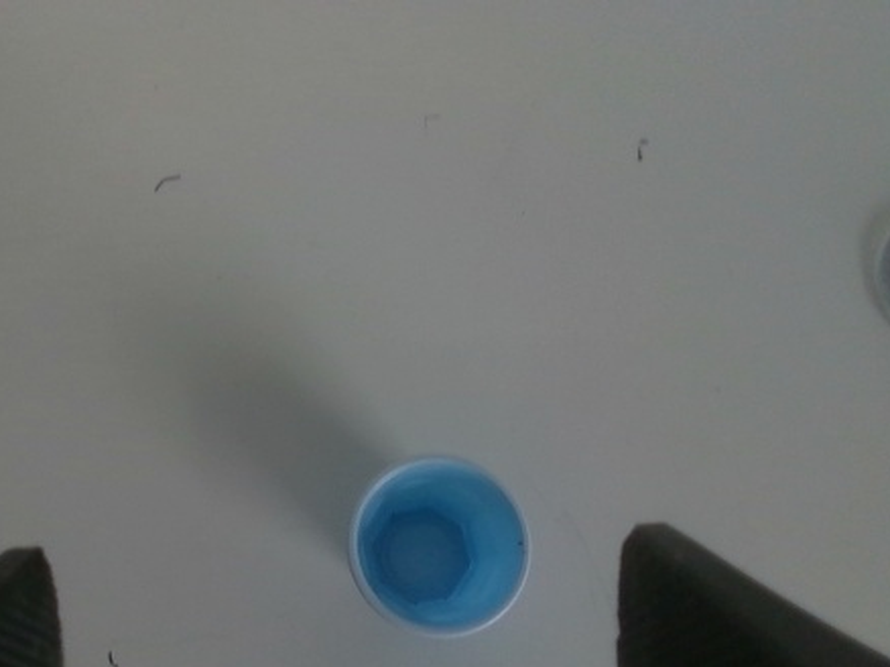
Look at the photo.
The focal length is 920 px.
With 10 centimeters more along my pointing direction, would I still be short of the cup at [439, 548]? Yes.
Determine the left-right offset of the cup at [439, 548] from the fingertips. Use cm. 5.3 centimeters to the right.
